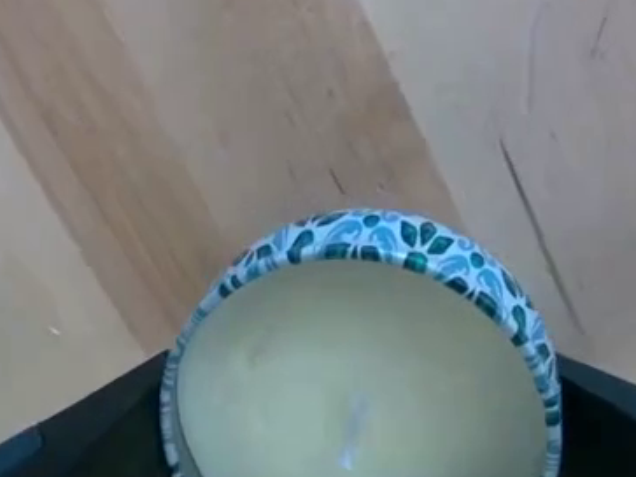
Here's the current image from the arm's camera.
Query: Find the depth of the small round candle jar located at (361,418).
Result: 0.092 m
